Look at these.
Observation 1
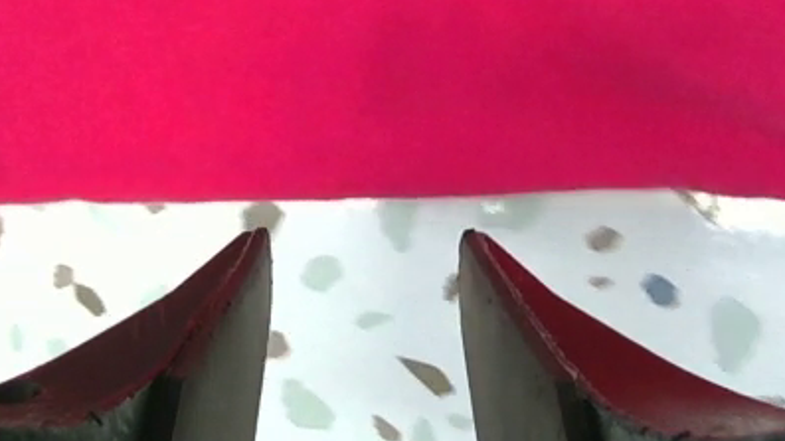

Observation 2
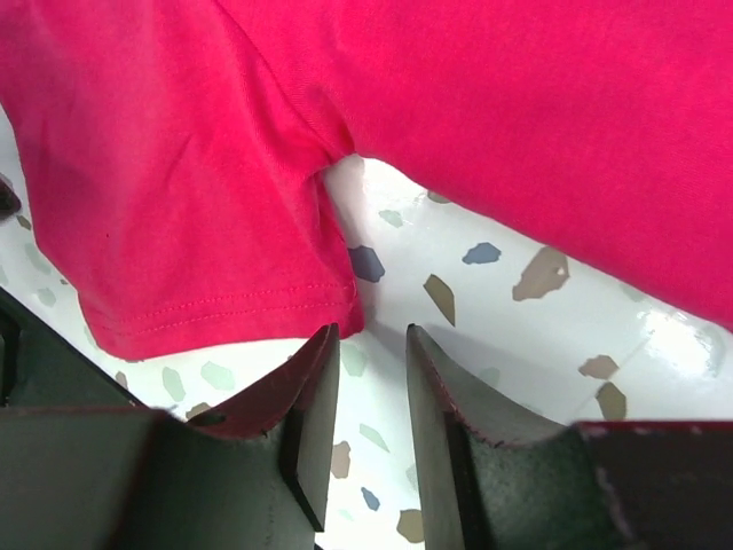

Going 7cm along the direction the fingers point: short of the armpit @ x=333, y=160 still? No.
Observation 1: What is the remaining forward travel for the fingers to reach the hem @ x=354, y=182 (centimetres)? 5.8cm.
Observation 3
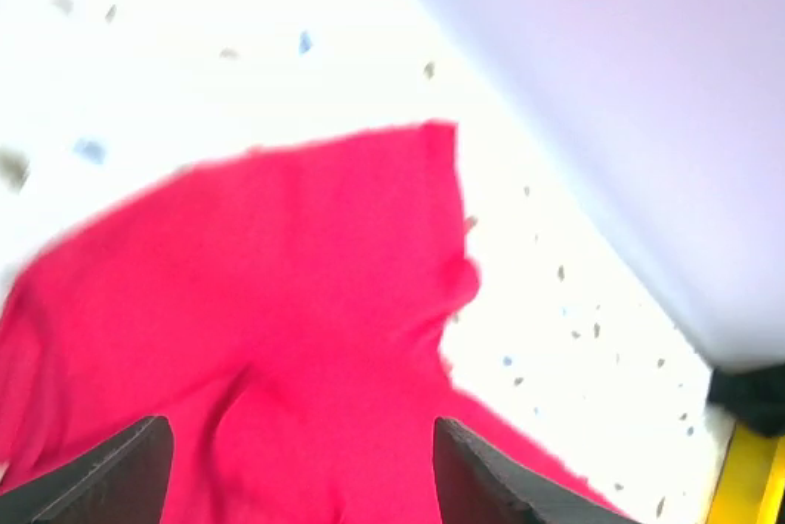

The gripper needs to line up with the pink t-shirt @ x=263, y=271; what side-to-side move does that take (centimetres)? Left by 3.1cm.
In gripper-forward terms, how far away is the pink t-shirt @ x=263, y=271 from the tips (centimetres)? 17.8cm.
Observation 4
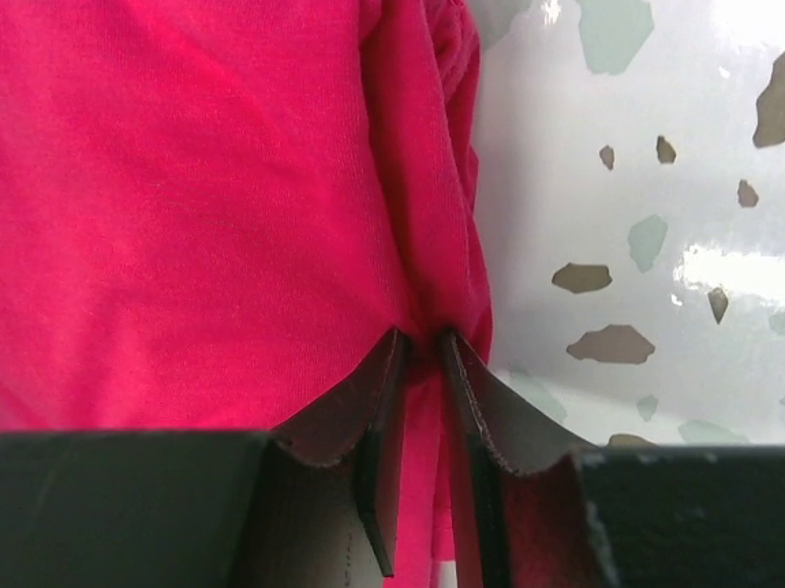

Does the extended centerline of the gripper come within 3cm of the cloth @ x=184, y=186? No.
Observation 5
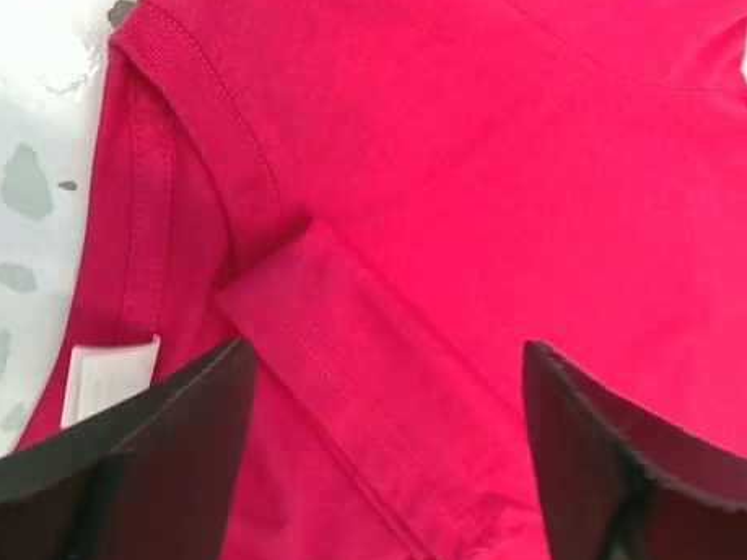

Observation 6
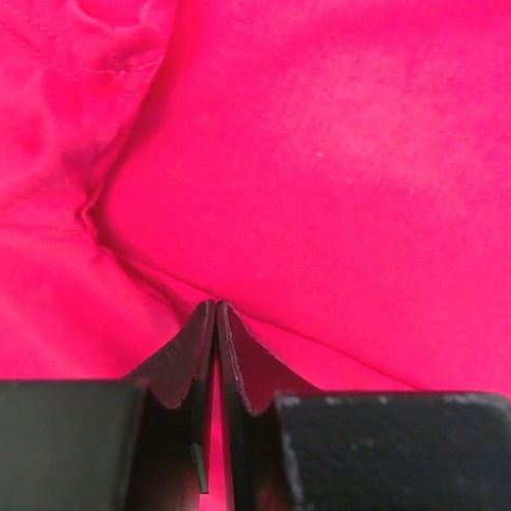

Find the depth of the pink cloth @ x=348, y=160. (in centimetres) 14.3cm.
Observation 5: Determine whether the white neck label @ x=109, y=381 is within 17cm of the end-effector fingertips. Yes.
